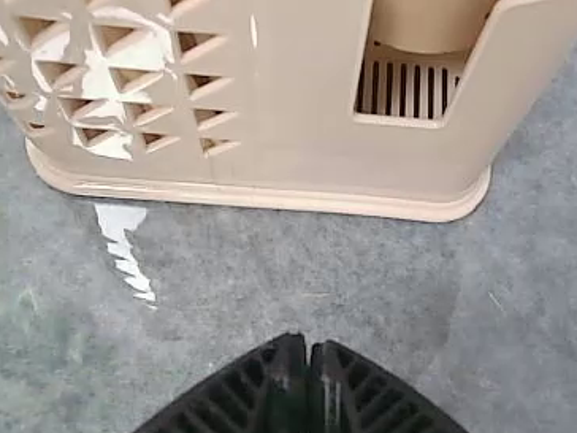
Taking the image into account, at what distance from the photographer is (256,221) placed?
0.227 meters

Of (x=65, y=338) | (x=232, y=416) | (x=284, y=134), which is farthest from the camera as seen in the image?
(x=65, y=338)

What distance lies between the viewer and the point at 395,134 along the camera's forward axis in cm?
18.1

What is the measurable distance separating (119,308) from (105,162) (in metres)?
0.043

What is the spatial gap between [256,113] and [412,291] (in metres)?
0.079

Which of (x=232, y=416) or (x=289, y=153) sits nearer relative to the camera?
(x=232, y=416)

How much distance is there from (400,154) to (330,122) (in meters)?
0.025

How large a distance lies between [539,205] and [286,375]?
142mm

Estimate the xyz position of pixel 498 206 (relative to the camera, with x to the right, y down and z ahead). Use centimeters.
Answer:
(6.9, -0.3, 23.1)

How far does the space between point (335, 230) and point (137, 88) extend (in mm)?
82

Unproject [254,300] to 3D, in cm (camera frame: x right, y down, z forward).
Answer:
(-1.0, 2.5, 21.7)

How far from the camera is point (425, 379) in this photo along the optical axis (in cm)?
20.8

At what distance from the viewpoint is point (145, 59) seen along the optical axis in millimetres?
160

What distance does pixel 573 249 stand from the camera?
0.225 metres

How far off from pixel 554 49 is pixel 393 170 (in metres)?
0.067

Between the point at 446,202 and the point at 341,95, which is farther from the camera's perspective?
the point at 446,202

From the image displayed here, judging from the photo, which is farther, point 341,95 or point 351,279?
point 351,279

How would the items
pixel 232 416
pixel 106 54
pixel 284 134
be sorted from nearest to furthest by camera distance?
pixel 232 416 → pixel 106 54 → pixel 284 134

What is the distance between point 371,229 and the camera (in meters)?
0.227

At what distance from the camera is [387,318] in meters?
0.215

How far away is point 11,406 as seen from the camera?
0.672 ft

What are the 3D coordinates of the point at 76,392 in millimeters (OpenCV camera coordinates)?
(-59, 49, 206)

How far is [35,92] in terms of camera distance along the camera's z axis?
17.9 cm
